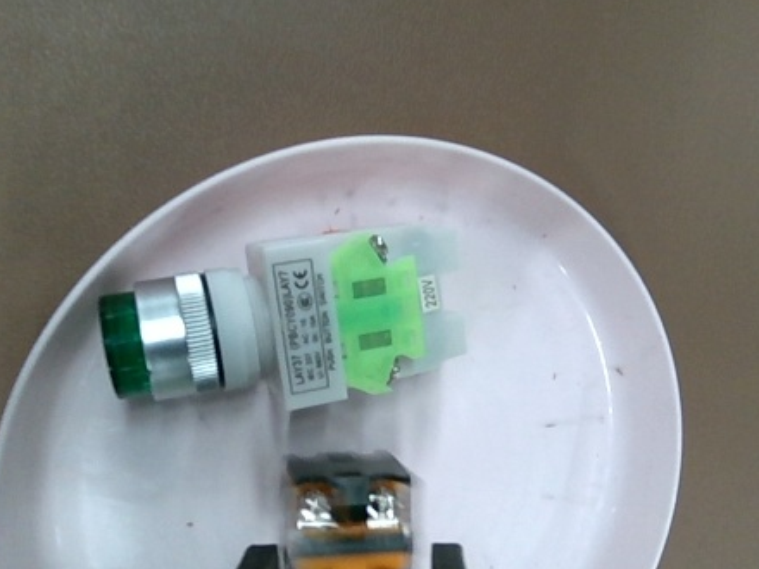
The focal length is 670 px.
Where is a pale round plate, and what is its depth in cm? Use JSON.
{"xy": [540, 442], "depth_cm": 20.6}
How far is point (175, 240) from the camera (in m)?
0.15
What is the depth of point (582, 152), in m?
0.20
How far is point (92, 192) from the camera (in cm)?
15.5
